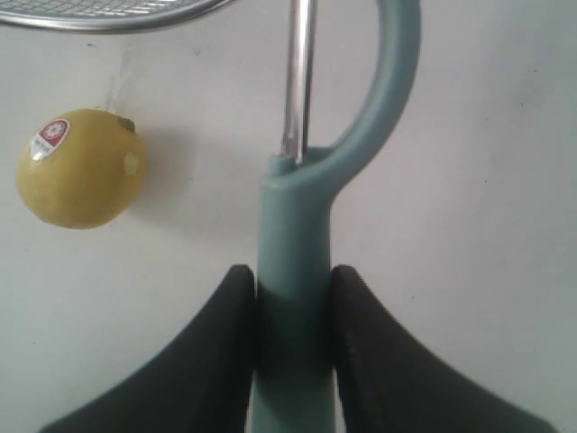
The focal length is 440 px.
[request] Find the depth of the peeler at (294, 225). Report lengths in cm. Leave out the unit.
[reply] 10.6
[request] Between the surface at (123, 267) and the surface at (203, 328), which is further from where the shot was taken?
[reply] surface at (123, 267)
[request] Checking: how far is the surface at (227, 306) from my camera right now (cm)? Leave out the unit.
[reply] 9.5
[request] Is the surface at (473, 390) farther from the camera than the surface at (394, 259), or is it the other way around?
[reply] surface at (394, 259)
[request] How far does the camera sit from the surface at (425, 212) (cm)? Leave out the unit.
[reply] 26.6
